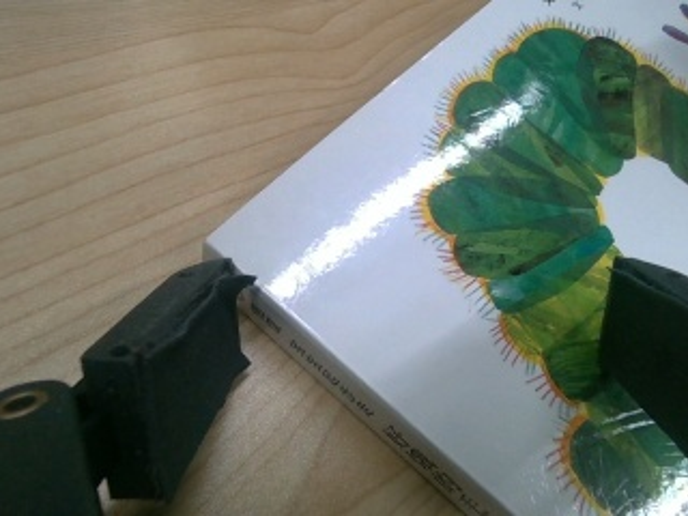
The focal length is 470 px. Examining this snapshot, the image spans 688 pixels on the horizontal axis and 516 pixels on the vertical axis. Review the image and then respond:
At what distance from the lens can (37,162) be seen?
117mm

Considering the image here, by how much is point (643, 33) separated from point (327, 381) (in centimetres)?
14.5

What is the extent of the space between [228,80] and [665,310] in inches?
5.29

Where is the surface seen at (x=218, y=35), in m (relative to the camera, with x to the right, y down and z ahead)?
(-0.042, -0.075, 0.160)

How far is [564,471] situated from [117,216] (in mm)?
112

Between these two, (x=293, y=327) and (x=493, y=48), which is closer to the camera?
(x=293, y=327)

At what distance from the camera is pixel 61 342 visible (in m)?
0.10

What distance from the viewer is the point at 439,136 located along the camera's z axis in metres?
0.11

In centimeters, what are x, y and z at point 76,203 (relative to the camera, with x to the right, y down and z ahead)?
(-6.4, -1.3, 11.4)

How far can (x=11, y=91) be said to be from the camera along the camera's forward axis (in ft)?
0.41

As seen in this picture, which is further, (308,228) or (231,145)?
(231,145)

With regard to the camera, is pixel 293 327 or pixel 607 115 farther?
pixel 607 115

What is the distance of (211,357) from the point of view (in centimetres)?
7.9

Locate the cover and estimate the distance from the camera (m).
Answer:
(517, 216), 0.101 m

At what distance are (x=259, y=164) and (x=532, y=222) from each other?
7.7 centimetres

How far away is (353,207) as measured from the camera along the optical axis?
0.10m

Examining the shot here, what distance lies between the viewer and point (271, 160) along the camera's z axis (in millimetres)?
137

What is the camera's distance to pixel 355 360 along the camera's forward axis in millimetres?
89
